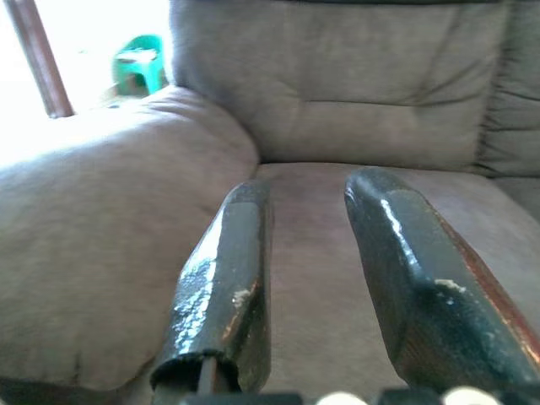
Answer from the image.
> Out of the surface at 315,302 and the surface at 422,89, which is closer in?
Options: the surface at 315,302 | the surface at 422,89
the surface at 315,302
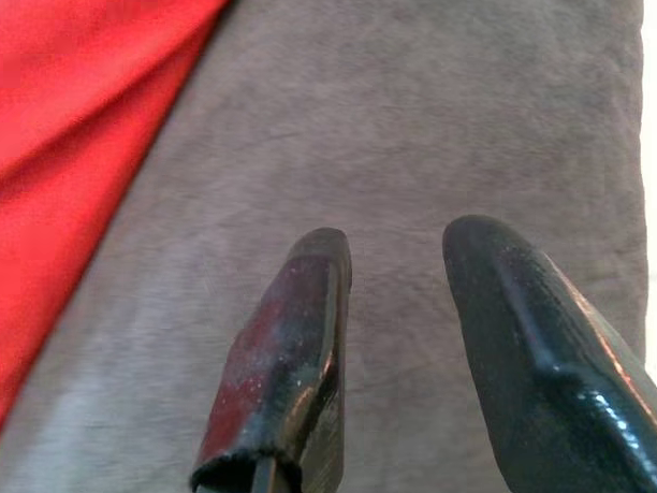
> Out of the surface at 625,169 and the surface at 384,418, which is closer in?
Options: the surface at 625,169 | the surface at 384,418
the surface at 384,418
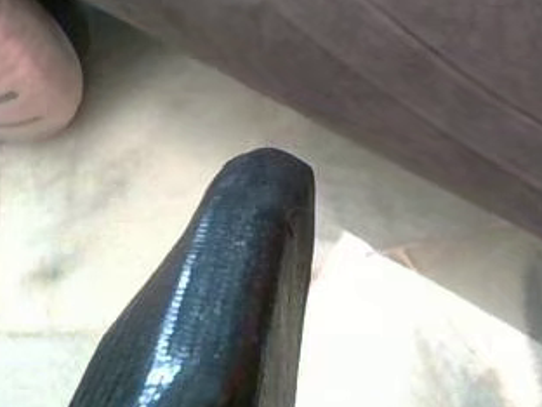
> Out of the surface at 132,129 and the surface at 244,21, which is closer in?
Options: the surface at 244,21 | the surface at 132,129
the surface at 244,21
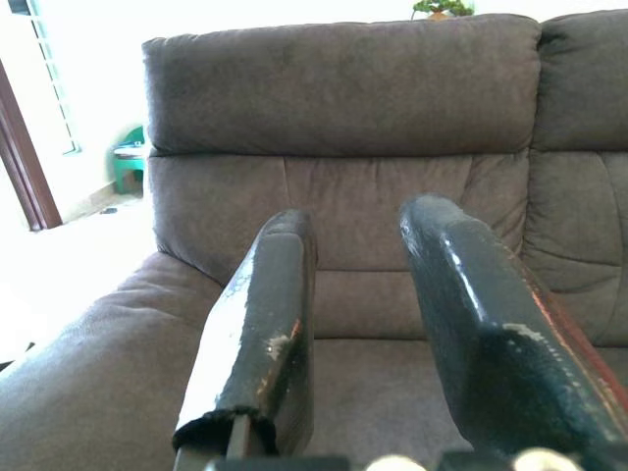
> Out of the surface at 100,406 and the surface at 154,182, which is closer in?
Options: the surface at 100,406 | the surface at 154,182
the surface at 100,406
